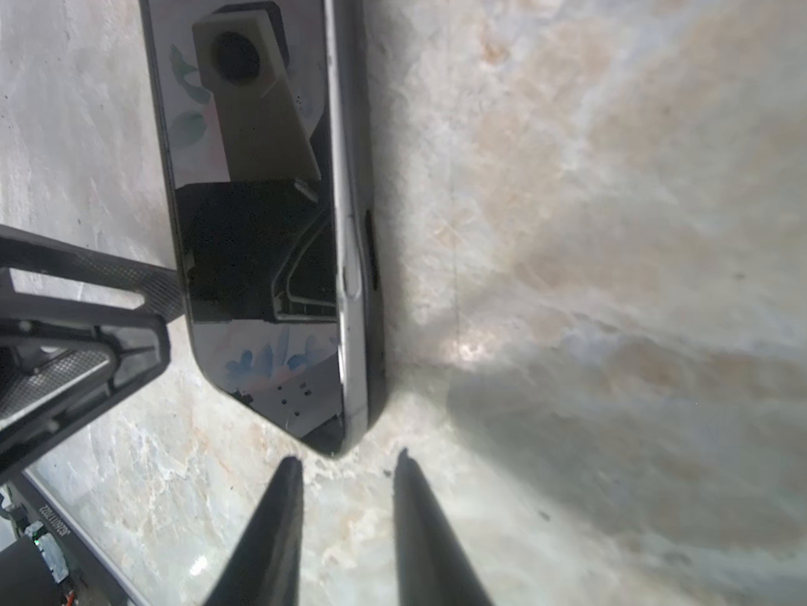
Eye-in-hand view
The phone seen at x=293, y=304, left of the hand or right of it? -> left
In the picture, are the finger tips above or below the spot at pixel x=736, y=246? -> below
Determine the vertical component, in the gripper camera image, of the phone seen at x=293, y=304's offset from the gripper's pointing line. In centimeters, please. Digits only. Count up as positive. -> 3.1
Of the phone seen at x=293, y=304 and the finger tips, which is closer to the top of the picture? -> the phone seen at x=293, y=304
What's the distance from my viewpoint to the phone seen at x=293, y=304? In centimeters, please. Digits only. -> 9.9
